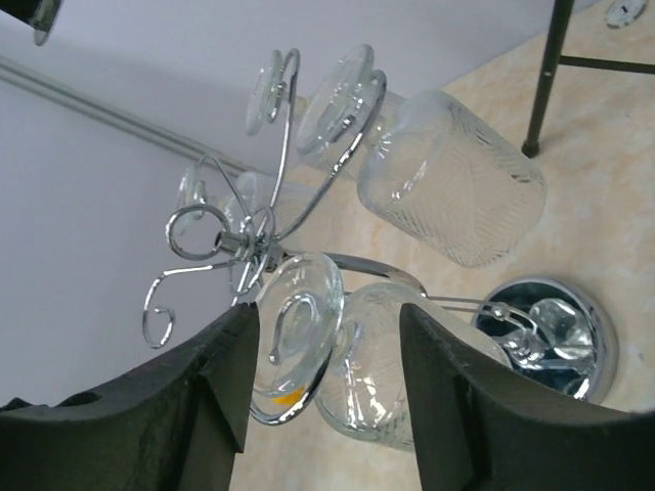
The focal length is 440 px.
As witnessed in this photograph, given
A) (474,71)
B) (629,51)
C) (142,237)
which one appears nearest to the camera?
(629,51)

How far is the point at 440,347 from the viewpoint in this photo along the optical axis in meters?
0.099

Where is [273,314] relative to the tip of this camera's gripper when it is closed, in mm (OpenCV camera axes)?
(-21, 7, 32)

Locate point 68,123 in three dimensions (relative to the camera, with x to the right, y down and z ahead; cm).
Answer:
(-49.2, -23.2, 84.6)

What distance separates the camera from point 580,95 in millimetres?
478

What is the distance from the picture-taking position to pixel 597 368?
1.197 feet

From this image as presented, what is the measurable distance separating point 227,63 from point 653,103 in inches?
22.79

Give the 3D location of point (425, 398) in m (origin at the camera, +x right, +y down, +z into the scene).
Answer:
(0.023, 0.037, 0.105)

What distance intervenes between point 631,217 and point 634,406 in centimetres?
16.7

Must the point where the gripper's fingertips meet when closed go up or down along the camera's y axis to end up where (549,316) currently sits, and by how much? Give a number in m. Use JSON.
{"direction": "down", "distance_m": 0.046}

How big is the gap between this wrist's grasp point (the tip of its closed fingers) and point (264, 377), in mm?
43

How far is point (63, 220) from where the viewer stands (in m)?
0.819

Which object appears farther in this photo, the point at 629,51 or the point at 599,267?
the point at 629,51

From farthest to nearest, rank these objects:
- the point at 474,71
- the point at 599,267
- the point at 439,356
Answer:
the point at 474,71
the point at 599,267
the point at 439,356

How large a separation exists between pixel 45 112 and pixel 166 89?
0.236 meters

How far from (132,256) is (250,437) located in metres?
0.417

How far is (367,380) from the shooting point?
0.172 metres

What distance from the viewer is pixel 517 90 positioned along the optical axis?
55.4 cm

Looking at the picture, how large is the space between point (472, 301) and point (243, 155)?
26.09 inches

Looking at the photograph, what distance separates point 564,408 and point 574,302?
387mm

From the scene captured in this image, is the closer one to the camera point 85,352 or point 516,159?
point 516,159

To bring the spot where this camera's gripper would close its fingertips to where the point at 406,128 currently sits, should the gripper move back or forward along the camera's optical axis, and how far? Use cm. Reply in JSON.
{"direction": "forward", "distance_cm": 4.7}

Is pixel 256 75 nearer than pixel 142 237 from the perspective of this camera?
Yes

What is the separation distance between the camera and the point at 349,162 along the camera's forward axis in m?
0.199

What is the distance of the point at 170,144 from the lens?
0.942 m

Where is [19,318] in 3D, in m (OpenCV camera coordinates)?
(-0.524, 0.125, 0.758)

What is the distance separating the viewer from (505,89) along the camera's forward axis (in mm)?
569
